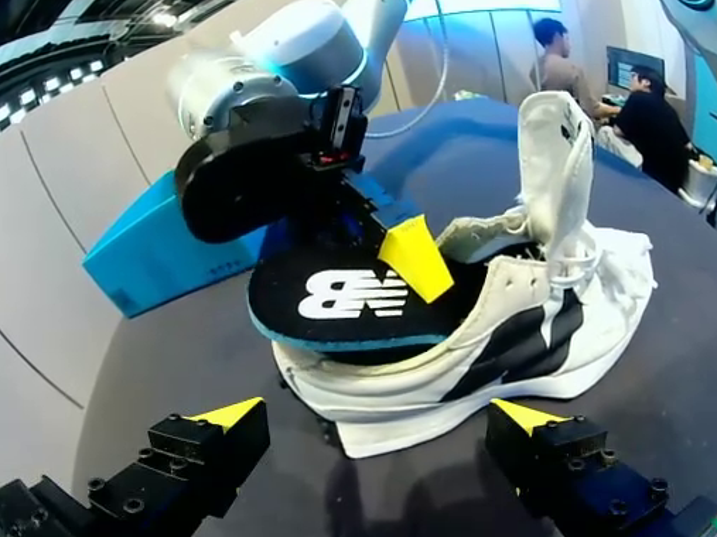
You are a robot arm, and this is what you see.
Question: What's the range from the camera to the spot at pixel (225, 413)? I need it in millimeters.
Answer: 85 millimeters

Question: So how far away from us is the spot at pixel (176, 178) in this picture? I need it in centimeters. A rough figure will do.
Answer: 15 centimeters

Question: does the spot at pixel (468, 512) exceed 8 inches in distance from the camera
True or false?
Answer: false

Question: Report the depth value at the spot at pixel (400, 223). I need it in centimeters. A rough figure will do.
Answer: 14 centimeters

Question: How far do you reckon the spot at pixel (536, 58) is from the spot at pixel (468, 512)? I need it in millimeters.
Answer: 2073 millimeters

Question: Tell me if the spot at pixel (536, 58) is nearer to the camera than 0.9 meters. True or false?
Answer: false

